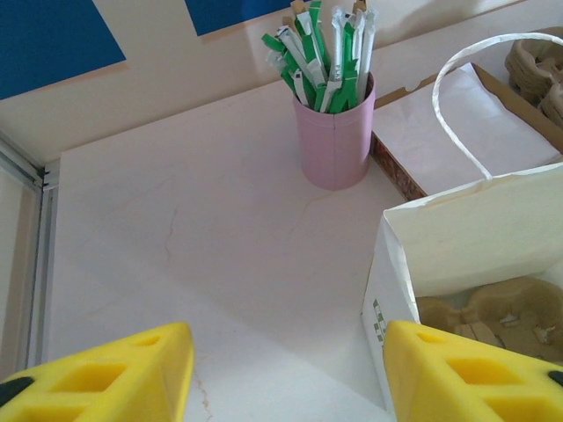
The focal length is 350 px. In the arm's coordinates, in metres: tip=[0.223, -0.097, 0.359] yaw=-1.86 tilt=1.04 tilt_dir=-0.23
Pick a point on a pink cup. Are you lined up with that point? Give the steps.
Pink cup: pixel (333, 132)
Where the gripper would land, going straight down: (325, 413)
Gap right in the image ≈ 0.036 m
Gap up in the image ≈ 0.291 m
Image right, in the arm's axes = (cos(yaw), sin(yaw)) = (cos(-1.86), sin(-1.86)) = (-0.285, -0.958)
Image up, in the arm's axes = (-sin(yaw), cos(yaw)) = (0.958, -0.285)
Move = gap right × image right + gap up × image up = 0.036 × (-0.285, -0.958) + 0.291 × (0.958, -0.285) = (0.269, -0.117) m
New position = tip + move = (0.223, -0.097) + (0.269, -0.117) = (0.492, -0.214) m
Distance to move = √(0.269² + (-0.117)²) = 0.293 m
Lined up (within 0.02 m)? 0.293 ≥ 0.02, so no
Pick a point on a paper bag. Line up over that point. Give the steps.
Paper bag: pixel (476, 219)
Where the gripper would land, going straight down: (325, 413)
Gap right in the image ≈ 0.122 m
Gap up in the image ≈ 0.107 m
Image right, in the arm's axes = (cos(yaw), sin(yaw)) = (cos(-1.86), sin(-1.86)) = (-0.285, -0.958)
Image up, in the arm's axes = (-sin(yaw), cos(yaw)) = (0.958, -0.285)
Move = gap right × image right + gap up × image up = 0.122 × (-0.285, -0.958) + 0.107 × (0.958, -0.285) = (0.068, -0.147) m
New position = tip + move = (0.223, -0.097) + (0.068, -0.147) = (0.291, -0.244) m
Distance to move = √(0.068² + (-0.147)²) = 0.162 m
Lined up to begin with (within 0.02 m)? 0.162 ≥ 0.02, so no
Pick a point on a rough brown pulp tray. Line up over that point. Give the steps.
Rough brown pulp tray: pixel (493, 317)
Where the gripper would land, going straight down: (325, 413)
Gap right in the image ≈ 0.197 m
Gap up in the image ≈ 0.089 m
Image right, in the arm's axes = (cos(yaw), sin(yaw)) = (cos(-1.86), sin(-1.86)) = (-0.285, -0.958)
Image up, in the arm's axes = (-sin(yaw), cos(yaw)) = (0.958, -0.285)
Move = gap right × image right + gap up × image up = 0.197 × (-0.285, -0.958) + 0.089 × (0.958, -0.285) = (0.029, -0.214) m
New position = tip + move = (0.223, -0.097) + (0.029, -0.214) = (0.252, -0.311) m
Distance to move = √(0.029² + (-0.214)²) = 0.216 m
Lined up to begin with (within 0.02 m)? 0.216 ≥ 0.02, so no
